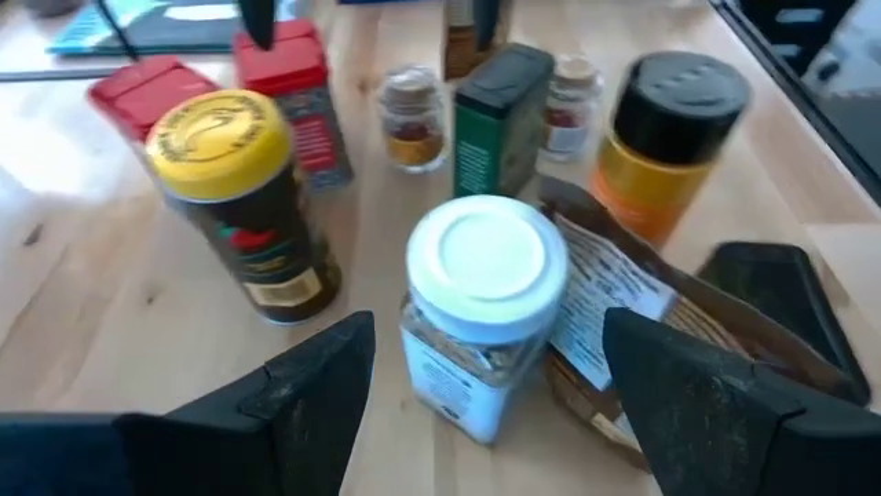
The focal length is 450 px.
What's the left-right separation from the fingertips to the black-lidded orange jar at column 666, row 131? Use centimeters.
It's 7.1 cm right.
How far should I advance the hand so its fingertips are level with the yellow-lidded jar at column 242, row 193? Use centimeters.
Still 5.7 cm.
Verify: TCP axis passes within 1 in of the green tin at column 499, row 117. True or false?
false
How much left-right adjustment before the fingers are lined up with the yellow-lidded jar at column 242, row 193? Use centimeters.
For the yellow-lidded jar at column 242, row 193: 8.1 cm left.
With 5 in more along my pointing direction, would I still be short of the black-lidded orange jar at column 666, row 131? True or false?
false
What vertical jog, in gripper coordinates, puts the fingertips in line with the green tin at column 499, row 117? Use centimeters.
The gripper should go 4.3 cm up.
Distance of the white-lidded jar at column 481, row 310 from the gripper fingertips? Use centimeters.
Distance is 0.6 cm.
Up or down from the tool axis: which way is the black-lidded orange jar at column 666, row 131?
Go up.
